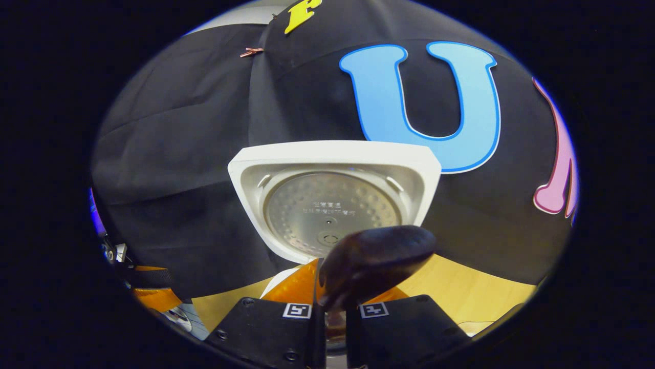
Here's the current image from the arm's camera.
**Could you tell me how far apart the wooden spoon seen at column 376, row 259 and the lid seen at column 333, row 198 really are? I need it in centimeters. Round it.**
12

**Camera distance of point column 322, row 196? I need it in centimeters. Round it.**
18

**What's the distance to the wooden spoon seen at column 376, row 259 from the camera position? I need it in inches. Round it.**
2

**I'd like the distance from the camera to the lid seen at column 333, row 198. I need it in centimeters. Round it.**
18

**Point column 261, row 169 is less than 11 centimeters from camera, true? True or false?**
false

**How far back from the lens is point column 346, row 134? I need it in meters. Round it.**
0.36

